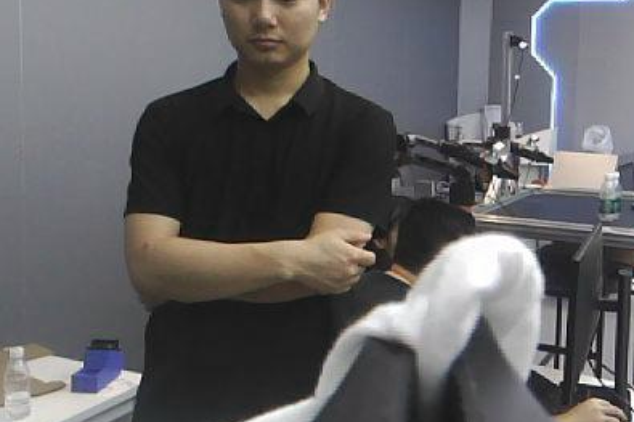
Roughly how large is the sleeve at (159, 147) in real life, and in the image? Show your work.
Actual size ≈ 16.1 cm
Edges: (153, 211), (163, 108)
Size in pixels = sqrt((163 - 153)^2 + (211 - 108)^2) = 103 px
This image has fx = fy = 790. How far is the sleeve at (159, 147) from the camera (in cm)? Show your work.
Distance = focal length * actual size / size in pixels = 790 * 16.1 / 103 = 123.5 cm
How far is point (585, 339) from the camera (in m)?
2.09
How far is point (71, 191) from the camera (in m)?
2.53
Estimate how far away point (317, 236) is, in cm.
115.2
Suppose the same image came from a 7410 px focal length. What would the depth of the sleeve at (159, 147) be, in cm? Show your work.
Distance = focal length * actual size / size in pixels = 7410 * 16.1 / 103 = 1158.3 cm
